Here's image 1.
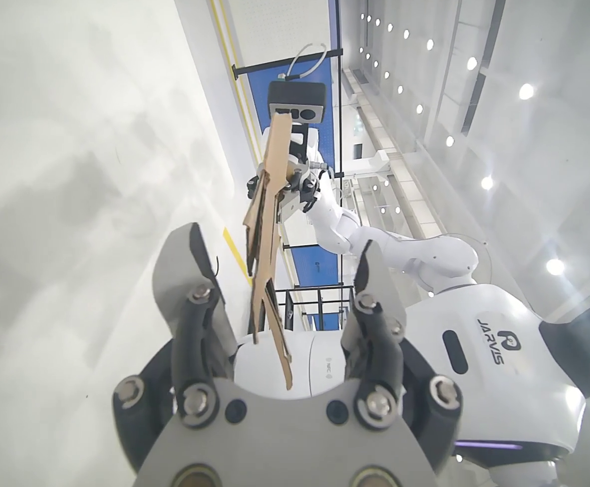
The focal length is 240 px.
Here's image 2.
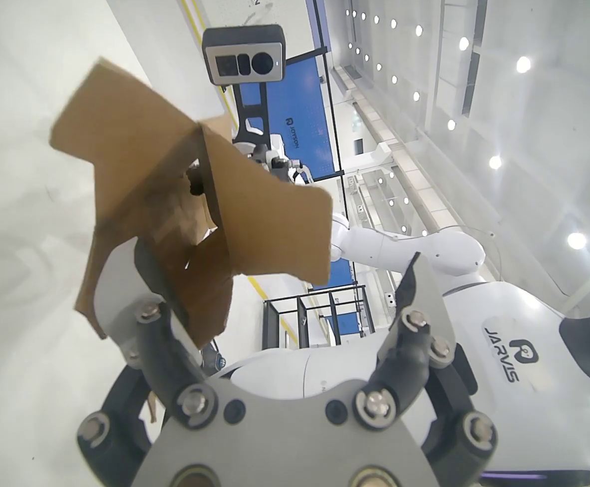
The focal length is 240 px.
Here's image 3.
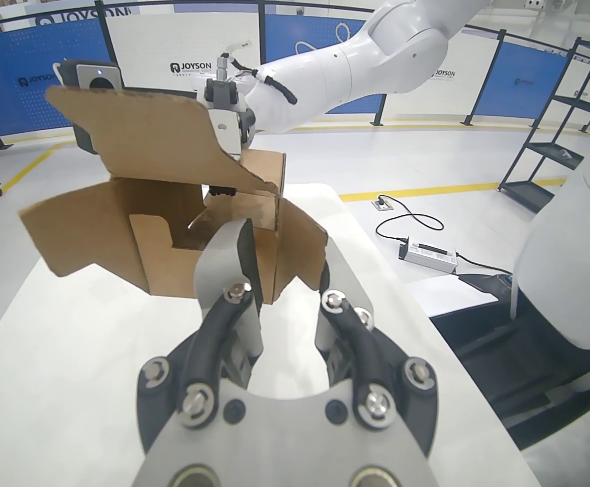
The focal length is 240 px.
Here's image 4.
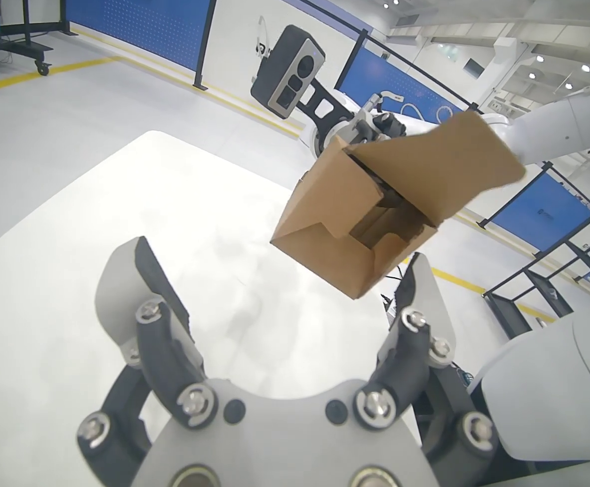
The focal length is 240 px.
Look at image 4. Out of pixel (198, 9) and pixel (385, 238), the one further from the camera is pixel (198, 9).
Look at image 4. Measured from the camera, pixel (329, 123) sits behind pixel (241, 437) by 0.23 m.
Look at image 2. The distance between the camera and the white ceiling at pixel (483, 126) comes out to 3.64 m.
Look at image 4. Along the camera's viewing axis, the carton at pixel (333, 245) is 0.17 m out.
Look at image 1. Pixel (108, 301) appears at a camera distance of 0.25 m.
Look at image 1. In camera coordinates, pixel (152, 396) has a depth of 0.07 m.
